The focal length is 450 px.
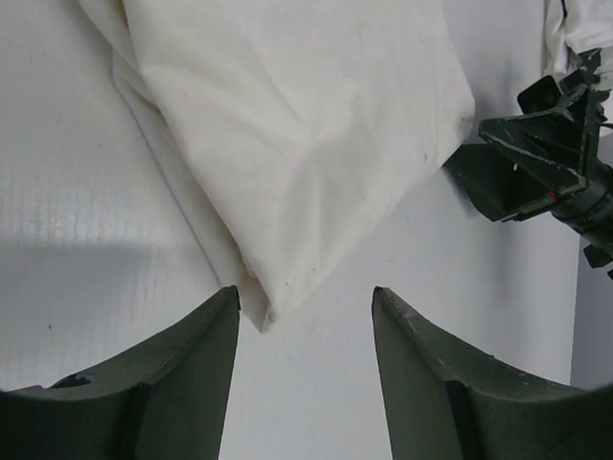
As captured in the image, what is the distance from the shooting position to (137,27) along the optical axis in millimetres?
156

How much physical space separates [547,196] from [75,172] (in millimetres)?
331

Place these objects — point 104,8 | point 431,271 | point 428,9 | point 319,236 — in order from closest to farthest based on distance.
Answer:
point 104,8 < point 319,236 < point 428,9 < point 431,271

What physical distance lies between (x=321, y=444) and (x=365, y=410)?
0.146ft

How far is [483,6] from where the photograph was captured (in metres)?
0.411

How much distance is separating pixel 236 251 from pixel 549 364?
0.555 meters

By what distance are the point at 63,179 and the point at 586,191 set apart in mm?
368

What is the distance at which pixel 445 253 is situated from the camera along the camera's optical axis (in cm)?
37.0

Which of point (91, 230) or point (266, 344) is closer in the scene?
point (91, 230)

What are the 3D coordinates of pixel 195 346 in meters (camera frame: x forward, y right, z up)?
(0.093, -0.024, -0.025)

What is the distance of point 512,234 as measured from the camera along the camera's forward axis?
0.479m

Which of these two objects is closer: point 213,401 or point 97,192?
point 213,401

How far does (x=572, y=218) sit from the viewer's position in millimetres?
378

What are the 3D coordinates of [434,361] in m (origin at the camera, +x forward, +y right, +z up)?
(0.084, 0.025, -0.025)

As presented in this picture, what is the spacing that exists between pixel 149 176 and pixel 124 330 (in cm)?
6.5

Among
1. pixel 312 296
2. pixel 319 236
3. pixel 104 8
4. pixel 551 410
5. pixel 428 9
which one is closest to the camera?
pixel 551 410

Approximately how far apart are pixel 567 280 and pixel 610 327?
11.6 cm

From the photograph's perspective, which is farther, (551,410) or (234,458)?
(234,458)

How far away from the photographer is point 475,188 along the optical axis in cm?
36.9

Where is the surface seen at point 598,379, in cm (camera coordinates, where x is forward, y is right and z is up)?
(66.6, 45.1, -23.0)

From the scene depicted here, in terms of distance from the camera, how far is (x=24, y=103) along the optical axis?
0.155 metres

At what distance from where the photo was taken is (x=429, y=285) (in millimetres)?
353

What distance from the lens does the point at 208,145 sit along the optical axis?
6.91 inches
